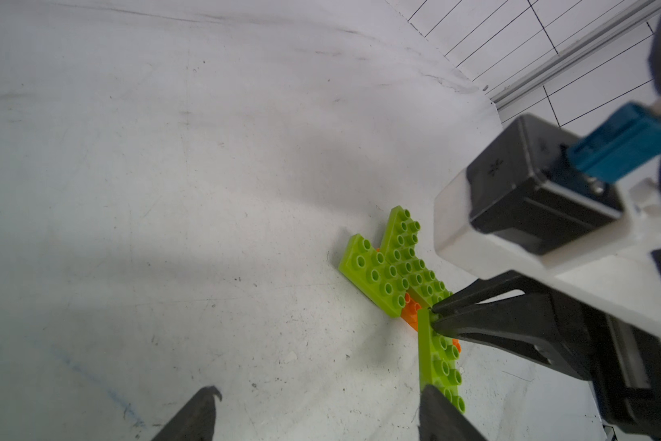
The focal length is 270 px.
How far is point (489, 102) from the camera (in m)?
0.685
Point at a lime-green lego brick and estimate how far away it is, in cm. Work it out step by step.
Position in the image: (364, 267)
Edges: (346, 248), (405, 303)
Apparent size = √((405 − 346)² + (303 − 248)²) = 81 px
Physical size ≈ 6.5 cm
Depth = focal length × physical size / apparent size = 270 × 6.5 / 81 = 21.7 cm
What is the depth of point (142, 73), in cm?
16.2
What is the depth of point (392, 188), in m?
0.295
